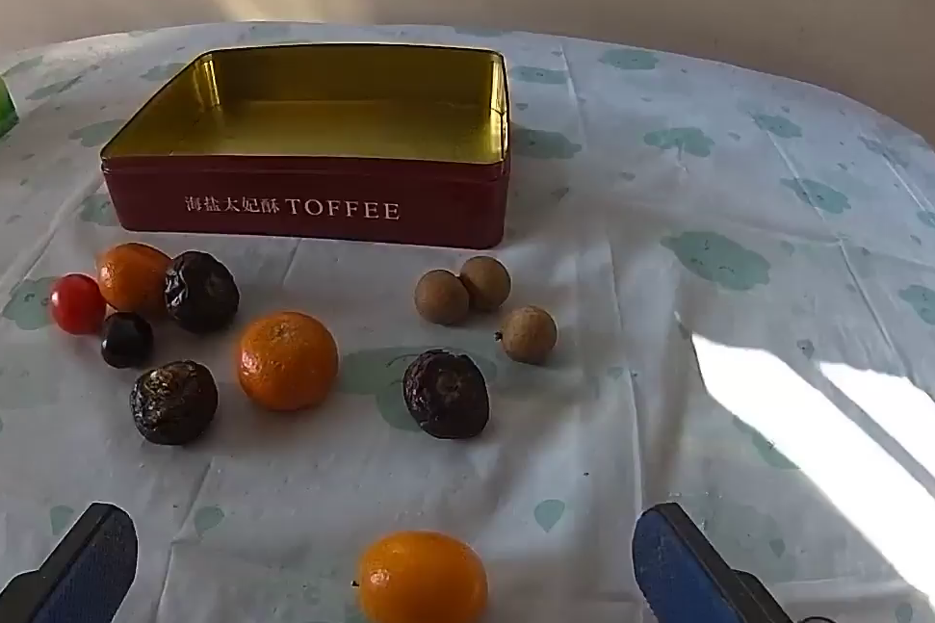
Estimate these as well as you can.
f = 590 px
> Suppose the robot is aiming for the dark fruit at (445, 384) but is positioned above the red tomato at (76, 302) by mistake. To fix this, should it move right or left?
right
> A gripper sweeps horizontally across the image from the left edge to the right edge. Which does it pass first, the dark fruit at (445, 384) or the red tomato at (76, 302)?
the red tomato
